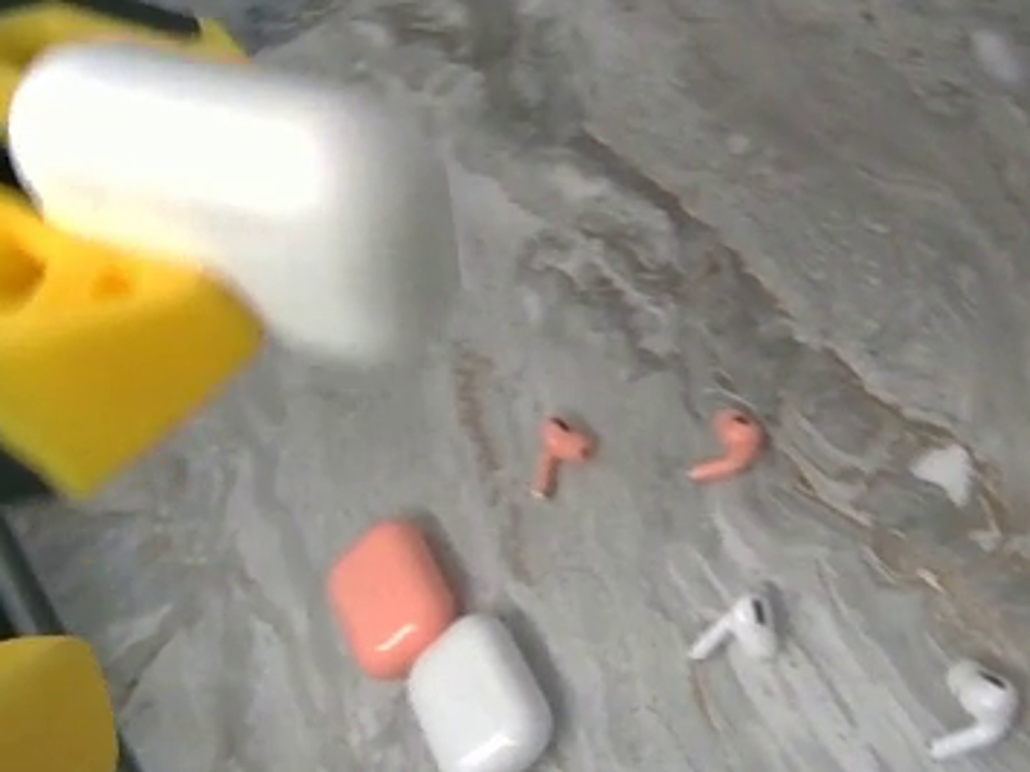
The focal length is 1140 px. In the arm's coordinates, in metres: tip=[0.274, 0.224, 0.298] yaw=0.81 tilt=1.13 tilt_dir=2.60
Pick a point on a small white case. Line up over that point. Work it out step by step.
Small white case: pixel (483, 700)
Where the gripper would land: below the image
Gap right in the image: about -0.186 m
Gap up in the image: about 0.082 m
Image right, in the arm's axes = (cos(yaw), sin(yaw)) = (cos(0.81), sin(0.81)) = (0.689, 0.724)
Image up, in the arm's axes = (-sin(yaw), cos(yaw)) = (-0.724, 0.689)
Move = gap right * image right + gap up * image up = -0.186 * (0.689, 0.724) + 0.082 * (-0.724, 0.689) = (-0.188, -0.078) m
Goal = tip + move = (0.274, 0.224) + (-0.188, -0.078) = (0.086, 0.146) m
Distance to move = sqrt((-0.188)^2 + (-0.078)^2) = 0.204 m
Lined up to begin with (within 0.02 m)? 0.204 >= 0.02, so no
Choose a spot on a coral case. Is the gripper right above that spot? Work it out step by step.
Coral case: pixel (387, 593)
Where the gripper would land: below the image
Gap right in the image: about -0.232 m
Gap up in the image: about 0.127 m
Image right, in the arm's axes = (cos(yaw), sin(yaw)) = (cos(0.81), sin(0.81)) = (0.689, 0.724)
Image up, in the arm's axes = (-sin(yaw), cos(yaw)) = (-0.724, 0.689)
Move = gap right * image right + gap up * image up = -0.232 * (0.689, 0.724) + 0.127 * (-0.724, 0.689) = (-0.252, -0.080) m
Goal = tip + move = (0.274, 0.224) + (-0.252, -0.080) = (0.022, 0.144) m
Distance to move = sqrt((-0.252)^2 + (-0.080)^2) = 0.264 m
Lined up (within 0.02 m)? 0.264 >= 0.02, so no
